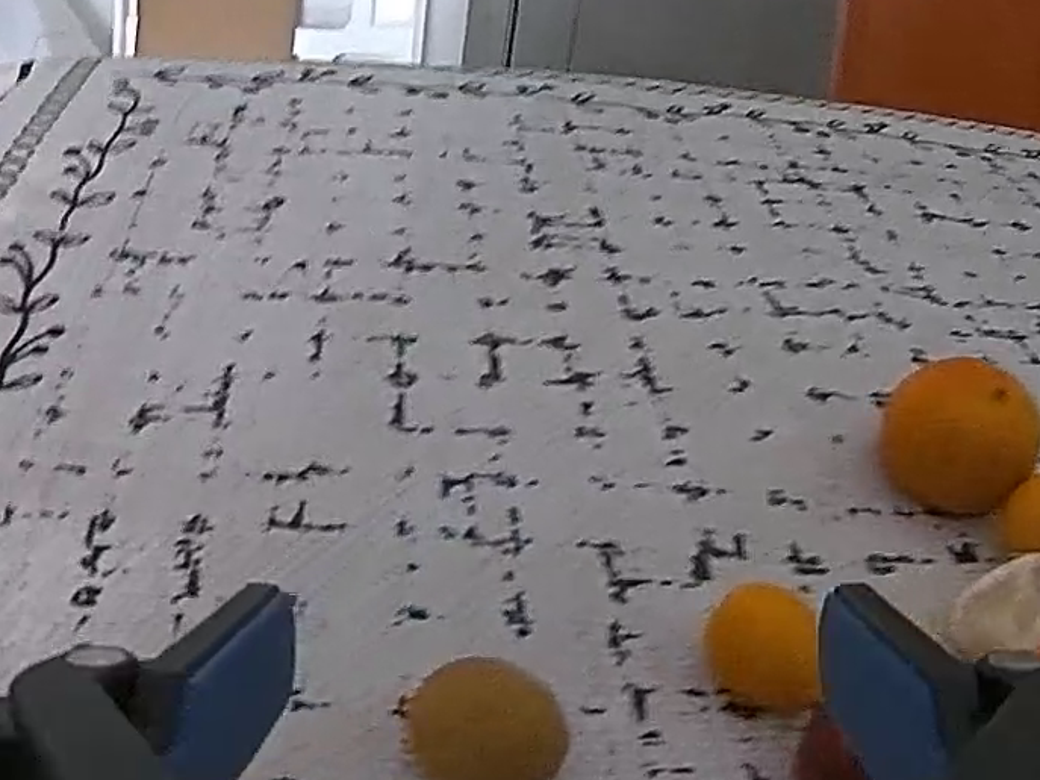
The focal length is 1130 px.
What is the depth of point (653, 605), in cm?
23.5
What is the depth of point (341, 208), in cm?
36.2
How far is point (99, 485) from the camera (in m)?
0.236
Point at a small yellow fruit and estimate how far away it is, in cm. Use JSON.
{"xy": [488, 729], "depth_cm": 18.2}
